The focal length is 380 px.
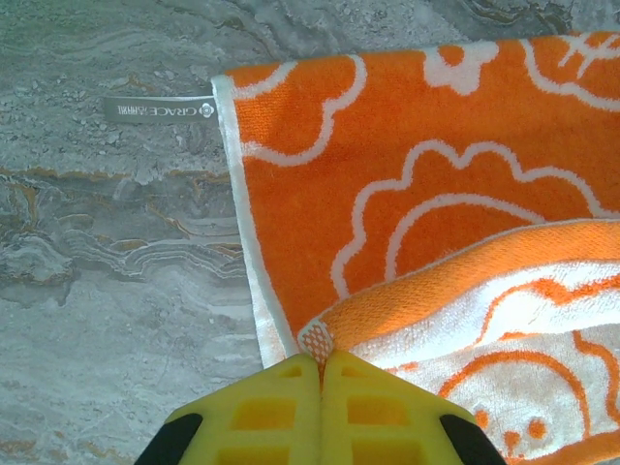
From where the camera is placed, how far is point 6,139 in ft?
0.610

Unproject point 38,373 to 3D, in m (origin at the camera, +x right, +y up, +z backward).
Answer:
(-0.134, -0.068, -0.182)

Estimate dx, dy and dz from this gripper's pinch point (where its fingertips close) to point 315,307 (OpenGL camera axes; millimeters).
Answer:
(-1, -2, -95)

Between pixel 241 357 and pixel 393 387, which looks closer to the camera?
pixel 393 387

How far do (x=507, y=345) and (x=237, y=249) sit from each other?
164 millimetres

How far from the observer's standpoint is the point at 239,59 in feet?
0.681

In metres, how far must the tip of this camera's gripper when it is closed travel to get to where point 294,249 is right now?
0.106

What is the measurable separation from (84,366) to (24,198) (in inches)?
3.48

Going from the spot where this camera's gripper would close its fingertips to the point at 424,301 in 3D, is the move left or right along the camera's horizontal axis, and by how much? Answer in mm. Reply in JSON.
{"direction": "right", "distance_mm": 30}

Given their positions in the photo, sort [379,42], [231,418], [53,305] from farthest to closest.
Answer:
[379,42] > [53,305] > [231,418]

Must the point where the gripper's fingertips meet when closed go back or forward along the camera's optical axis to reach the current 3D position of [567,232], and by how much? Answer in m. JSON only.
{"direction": "forward", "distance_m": 0.036}

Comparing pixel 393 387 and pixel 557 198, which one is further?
pixel 557 198

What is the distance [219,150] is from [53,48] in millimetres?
97

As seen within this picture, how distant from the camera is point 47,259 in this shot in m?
0.186

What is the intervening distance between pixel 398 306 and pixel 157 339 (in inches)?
5.49

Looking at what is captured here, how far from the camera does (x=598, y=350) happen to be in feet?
0.758

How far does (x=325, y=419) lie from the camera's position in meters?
0.062

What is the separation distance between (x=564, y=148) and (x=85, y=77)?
27.3cm

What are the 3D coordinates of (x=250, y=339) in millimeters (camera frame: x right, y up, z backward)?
(-34, -56, -200)

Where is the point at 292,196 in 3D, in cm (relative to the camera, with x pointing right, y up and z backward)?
(-1.2, 1.9, -19.8)

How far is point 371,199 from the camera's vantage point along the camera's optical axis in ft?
0.674

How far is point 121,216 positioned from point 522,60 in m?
0.240

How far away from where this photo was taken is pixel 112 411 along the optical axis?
0.187 metres

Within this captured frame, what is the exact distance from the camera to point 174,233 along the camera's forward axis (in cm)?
19.7

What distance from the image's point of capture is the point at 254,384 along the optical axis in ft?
0.244

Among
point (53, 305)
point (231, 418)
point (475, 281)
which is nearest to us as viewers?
point (231, 418)

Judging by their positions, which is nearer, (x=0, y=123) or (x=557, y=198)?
(x=0, y=123)
